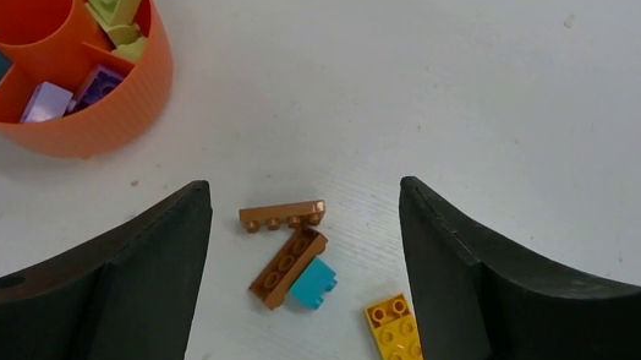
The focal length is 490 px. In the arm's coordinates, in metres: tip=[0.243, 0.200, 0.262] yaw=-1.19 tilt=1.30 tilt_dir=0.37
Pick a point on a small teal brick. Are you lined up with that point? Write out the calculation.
Small teal brick: pixel (317, 281)
Where the gripper would land if it went straight down: (298, 276)
Gap right in the picture: about 0.013 m
Gap up in the picture: about -0.003 m
Picture right, in the arm's axes = (cos(yaw), sin(yaw)) = (cos(-1.19), sin(-1.19)) = (0.372, -0.928)
Picture up, in the arm's axes = (-sin(yaw), cos(yaw)) = (0.928, 0.372)
Move = gap right * picture right + gap up * picture up = 0.013 * (0.372, -0.928) + (-0.003) * (0.928, 0.372) = (0.002, -0.013) m
New position = tip + move = (0.243, 0.200) + (0.002, -0.013) = (0.245, 0.187) m
Length of the move = sqrt(0.002^2 + (-0.013)^2) = 0.013 m
Lined up (within 0.02 m)? 0.013 < 0.02, so yes
